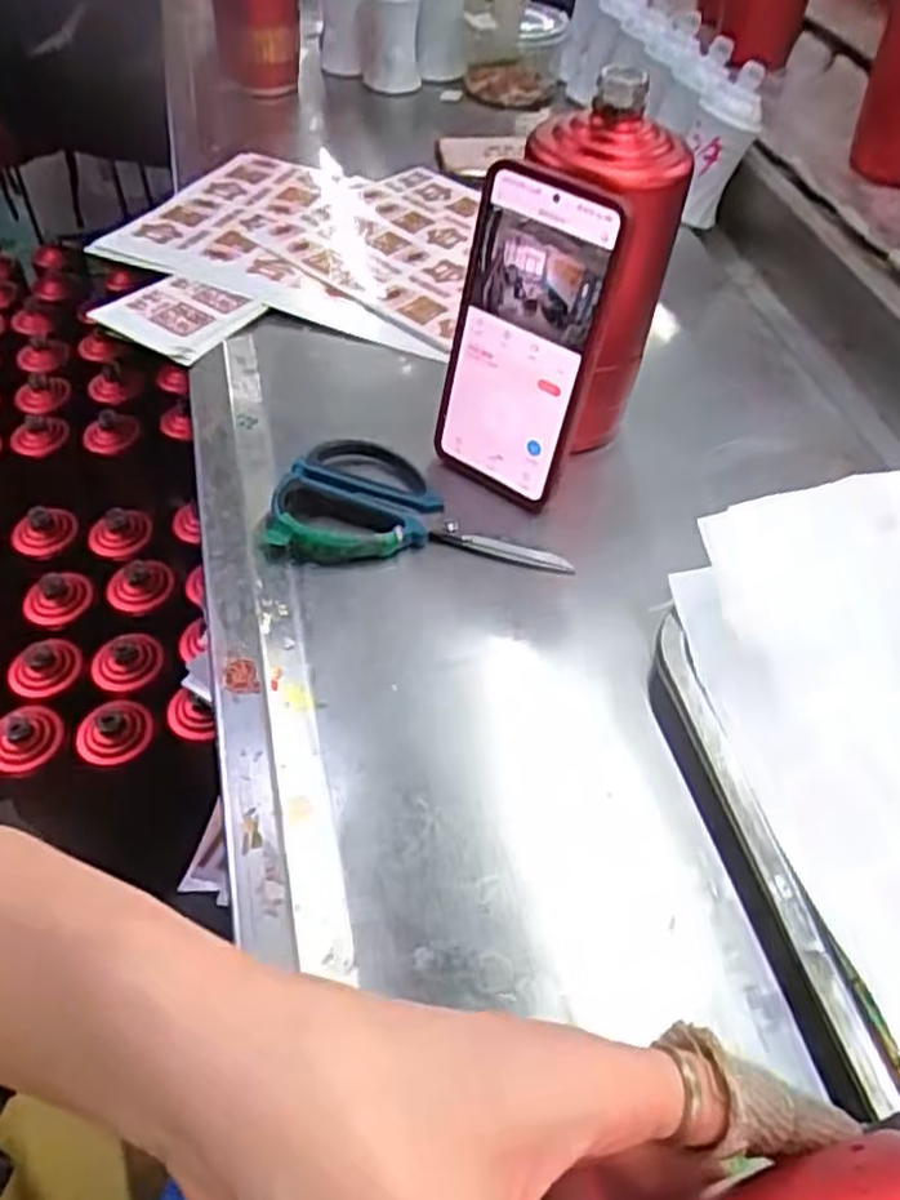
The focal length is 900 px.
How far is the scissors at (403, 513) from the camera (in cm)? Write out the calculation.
Edges: (262, 546), (565, 560)
Physical size parallel to the image plane ≈ 16.9 cm
Apparent size = √((565 − 262)² + (560 − 546)²) = 303 px
Depth = focal length × physical size ÷ apparent size = 900 × 16.9 ÷ 303 = 50.2 cm
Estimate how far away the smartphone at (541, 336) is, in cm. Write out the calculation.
Edges: (563, 177), (485, 487)
Physical size parallel to the image plane ≈ 17.0 cm
Apparent size = √((563 − 485)² + (487 − 177)²) = 320 px
Depth = focal length × physical size ÷ apparent size = 900 × 17.0 ÷ 320 = 47.8 cm
